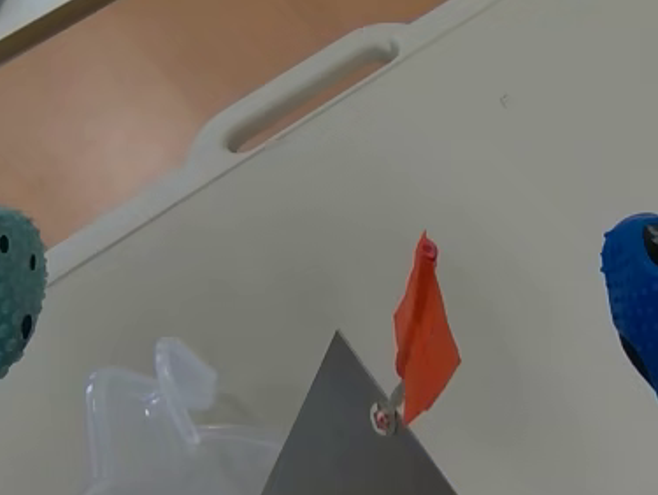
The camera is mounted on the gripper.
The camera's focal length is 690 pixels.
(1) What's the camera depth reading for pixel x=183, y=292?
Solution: Estimated at 30.7 cm.
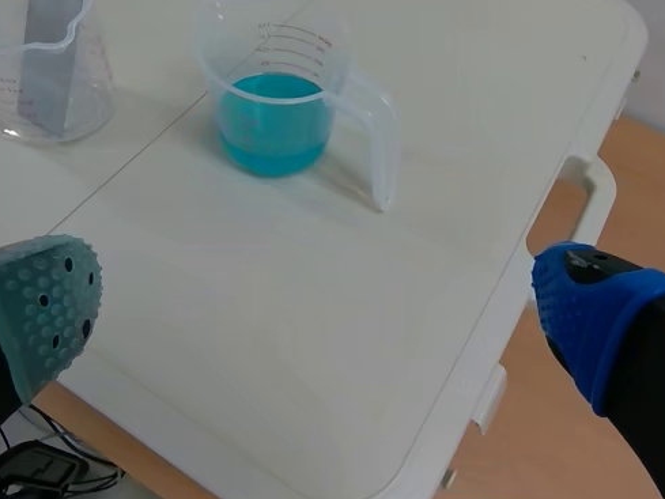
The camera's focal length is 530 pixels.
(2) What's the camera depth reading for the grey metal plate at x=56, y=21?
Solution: Estimated at 34.6 cm.
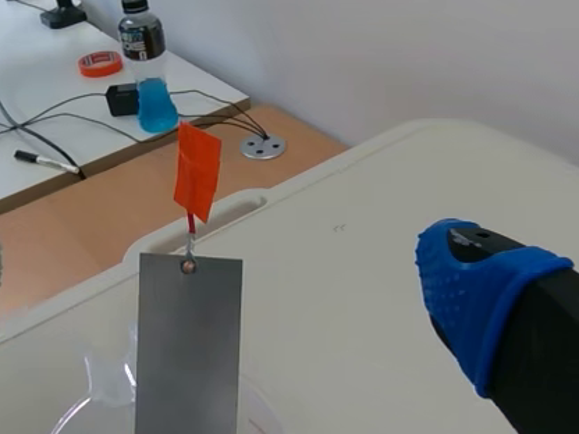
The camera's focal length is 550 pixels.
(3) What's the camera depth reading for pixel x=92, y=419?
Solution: Estimated at 22.7 cm.
